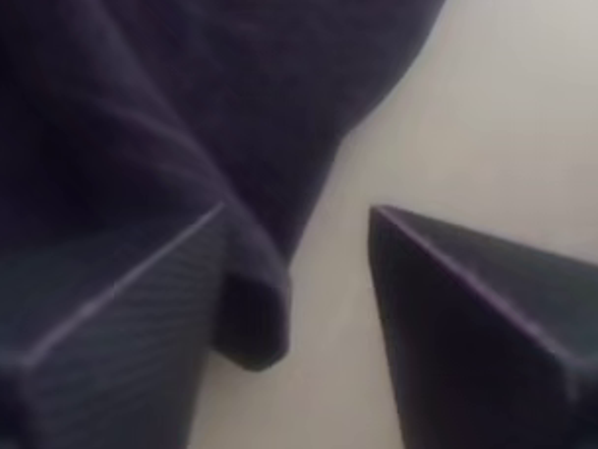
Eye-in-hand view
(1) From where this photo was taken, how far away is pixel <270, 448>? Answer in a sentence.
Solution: Seen from the camera, pixel <270, 448> lies at a depth of 175 mm.
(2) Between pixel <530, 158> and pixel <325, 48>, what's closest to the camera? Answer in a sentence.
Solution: Of pixel <530, 158> and pixel <325, 48>, the lower depth value goes to pixel <325, 48>.
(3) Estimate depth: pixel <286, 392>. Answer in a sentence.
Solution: The camera depth at pixel <286, 392> is 177 mm.
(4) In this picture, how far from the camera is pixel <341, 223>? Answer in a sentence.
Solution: Seen from the camera, pixel <341, 223> lies at a depth of 183 mm.
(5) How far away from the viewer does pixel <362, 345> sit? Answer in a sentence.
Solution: Measured from the camera, pixel <362, 345> is 183 mm away.
